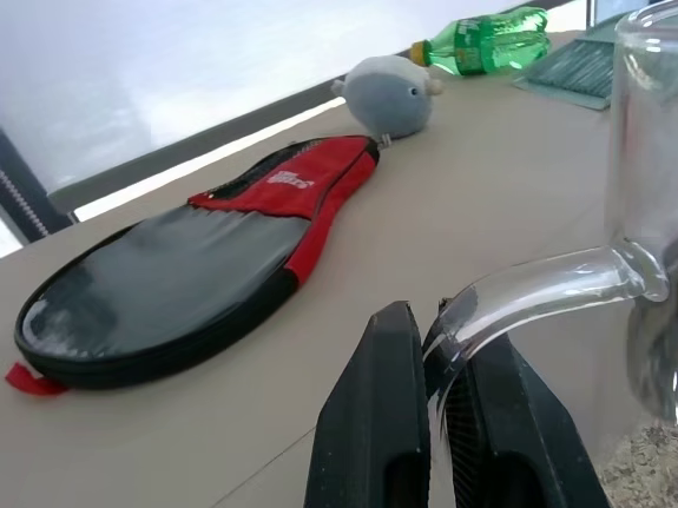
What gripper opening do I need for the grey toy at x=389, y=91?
7.7 cm, roughly.
